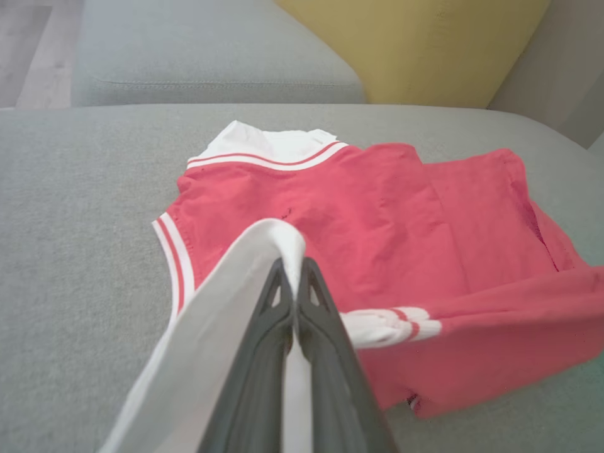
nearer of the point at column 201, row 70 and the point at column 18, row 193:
point at column 18, row 193
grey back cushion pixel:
column 206, row 57
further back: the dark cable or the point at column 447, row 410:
Not in this picture
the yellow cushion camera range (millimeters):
623
